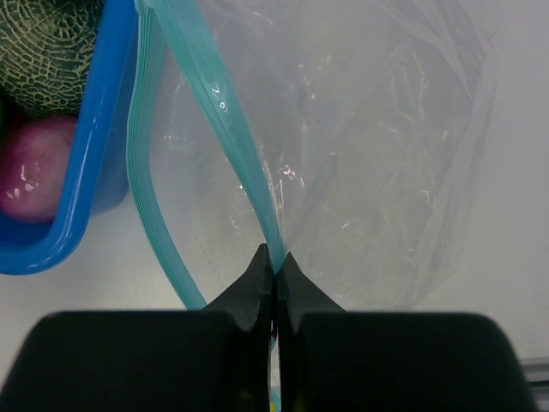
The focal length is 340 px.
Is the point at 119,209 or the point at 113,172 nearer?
the point at 113,172

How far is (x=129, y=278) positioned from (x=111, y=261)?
0.023 meters

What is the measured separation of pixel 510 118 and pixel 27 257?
1.339 ft

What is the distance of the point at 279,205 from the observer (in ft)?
1.039

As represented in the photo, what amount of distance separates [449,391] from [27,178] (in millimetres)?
247

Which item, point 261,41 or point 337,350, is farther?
point 261,41

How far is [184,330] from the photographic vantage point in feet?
0.109

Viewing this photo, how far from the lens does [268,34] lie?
309 millimetres

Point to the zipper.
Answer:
(227, 112)

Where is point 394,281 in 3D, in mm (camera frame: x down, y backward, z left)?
(70, -323, -112)

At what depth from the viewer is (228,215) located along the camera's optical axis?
316 mm

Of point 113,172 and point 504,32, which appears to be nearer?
point 113,172

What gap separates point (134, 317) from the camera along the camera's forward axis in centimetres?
3.4

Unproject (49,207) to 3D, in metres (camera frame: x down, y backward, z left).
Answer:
(-0.002, -0.215, 0.148)

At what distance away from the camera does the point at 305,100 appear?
31.2cm

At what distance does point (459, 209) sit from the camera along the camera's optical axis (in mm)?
319

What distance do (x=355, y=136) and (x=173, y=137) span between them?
0.168 metres

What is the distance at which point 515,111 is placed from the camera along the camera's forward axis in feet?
1.042
